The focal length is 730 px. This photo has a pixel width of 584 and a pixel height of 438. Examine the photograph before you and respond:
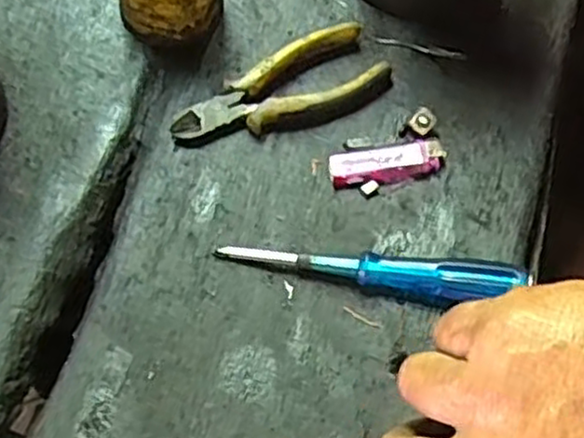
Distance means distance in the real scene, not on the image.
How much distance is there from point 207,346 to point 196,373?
0.018m

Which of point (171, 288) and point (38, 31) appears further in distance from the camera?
point (38, 31)

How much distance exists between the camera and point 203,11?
50.8cm

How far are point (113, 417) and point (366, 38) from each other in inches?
12.68

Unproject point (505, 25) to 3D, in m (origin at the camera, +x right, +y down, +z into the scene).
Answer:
(0.165, -0.149, 0.560)

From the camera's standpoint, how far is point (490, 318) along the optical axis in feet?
0.844

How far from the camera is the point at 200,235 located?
0.482 m

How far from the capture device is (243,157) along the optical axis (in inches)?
19.93

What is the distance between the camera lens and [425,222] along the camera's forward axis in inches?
19.38

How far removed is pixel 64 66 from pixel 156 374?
232 mm

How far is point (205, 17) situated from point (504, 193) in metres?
0.242

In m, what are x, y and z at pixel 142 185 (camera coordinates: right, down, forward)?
(-0.100, -0.022, 0.491)

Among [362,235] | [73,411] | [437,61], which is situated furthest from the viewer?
[437,61]

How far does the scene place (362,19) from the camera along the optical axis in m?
0.554

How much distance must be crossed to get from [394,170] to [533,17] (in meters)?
0.182

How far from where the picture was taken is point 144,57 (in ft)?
1.736

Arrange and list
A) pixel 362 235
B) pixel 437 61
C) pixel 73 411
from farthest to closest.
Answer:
pixel 437 61 > pixel 362 235 > pixel 73 411

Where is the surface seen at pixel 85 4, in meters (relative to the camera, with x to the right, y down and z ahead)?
(-0.154, -0.160, 0.541)

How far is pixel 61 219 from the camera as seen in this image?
478 mm

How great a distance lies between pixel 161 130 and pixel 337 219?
5.43 inches

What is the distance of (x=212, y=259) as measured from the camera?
474 millimetres

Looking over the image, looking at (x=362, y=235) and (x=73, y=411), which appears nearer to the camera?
(x=73, y=411)
